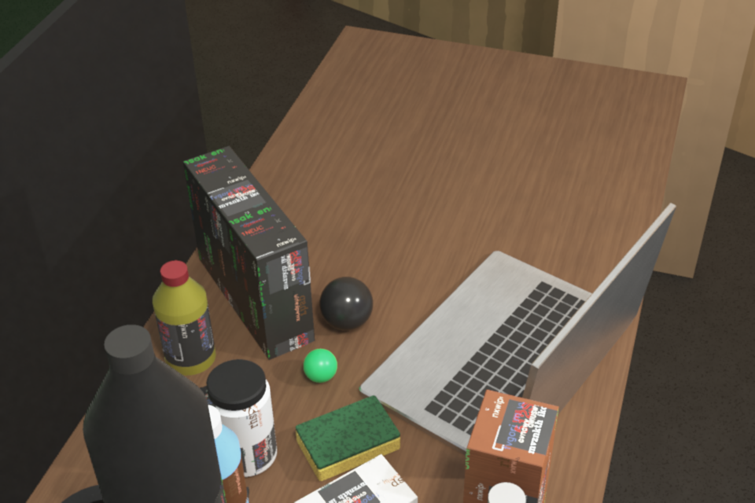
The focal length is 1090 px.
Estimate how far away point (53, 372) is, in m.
1.804
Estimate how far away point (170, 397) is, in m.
0.732
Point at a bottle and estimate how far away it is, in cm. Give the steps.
Pixel: (183, 321)
Opposite edges: (157, 322), (208, 313)
Apparent size = sqrt((208 - 157)**2 + (322 - 313)**2) = 52 px
Physical size ~ 6.0 cm
Depth = focal length * physical size / apparent size = 1090 * 6.0 / 52 = 125.8 cm
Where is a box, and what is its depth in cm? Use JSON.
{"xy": [251, 251], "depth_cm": 121.5}
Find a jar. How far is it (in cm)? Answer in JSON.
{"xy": [244, 410], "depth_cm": 111.5}
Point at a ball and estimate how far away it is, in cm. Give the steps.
Pixel: (320, 365)
Opposite edges: (303, 365), (336, 365)
Apparent size = 336 - 303 = 33 px
Physical size ~ 3.8 cm
Depth = focal length * physical size / apparent size = 1090 * 3.8 / 33 = 125.5 cm
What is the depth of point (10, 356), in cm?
166.8
